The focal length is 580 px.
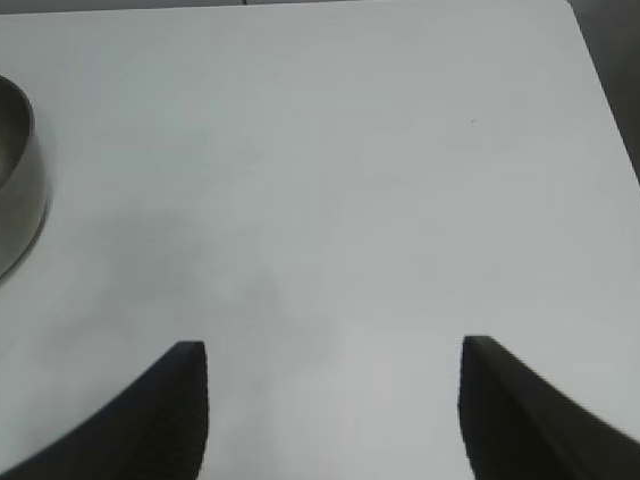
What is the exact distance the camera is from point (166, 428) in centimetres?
9.5

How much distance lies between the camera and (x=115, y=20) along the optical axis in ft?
2.038

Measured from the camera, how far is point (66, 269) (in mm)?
408

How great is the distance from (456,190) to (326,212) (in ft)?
0.331

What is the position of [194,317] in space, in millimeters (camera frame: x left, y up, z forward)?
(81, -50, 379)

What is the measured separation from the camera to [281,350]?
1.184 feet

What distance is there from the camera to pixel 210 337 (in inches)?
14.50

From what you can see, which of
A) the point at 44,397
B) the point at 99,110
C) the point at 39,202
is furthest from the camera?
the point at 99,110

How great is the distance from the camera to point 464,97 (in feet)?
1.682

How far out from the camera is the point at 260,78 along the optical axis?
0.543m

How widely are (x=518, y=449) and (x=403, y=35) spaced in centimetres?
54.4

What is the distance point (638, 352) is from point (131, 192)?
1.202 ft

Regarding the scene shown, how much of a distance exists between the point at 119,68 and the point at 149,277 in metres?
0.261

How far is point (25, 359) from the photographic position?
366 millimetres

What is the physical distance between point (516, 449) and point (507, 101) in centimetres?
46.0

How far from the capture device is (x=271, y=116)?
0.506m

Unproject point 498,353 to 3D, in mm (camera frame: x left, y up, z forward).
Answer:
(-33, -21, 108)

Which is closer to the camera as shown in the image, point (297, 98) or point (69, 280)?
point (69, 280)

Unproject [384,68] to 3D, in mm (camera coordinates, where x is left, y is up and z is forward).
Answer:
(-60, 161, 545)

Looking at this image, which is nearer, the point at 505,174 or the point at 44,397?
the point at 44,397

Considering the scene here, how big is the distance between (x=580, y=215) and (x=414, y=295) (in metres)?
0.142

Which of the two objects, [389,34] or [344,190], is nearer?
[344,190]

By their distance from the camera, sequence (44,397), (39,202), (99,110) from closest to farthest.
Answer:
(44,397) < (39,202) < (99,110)
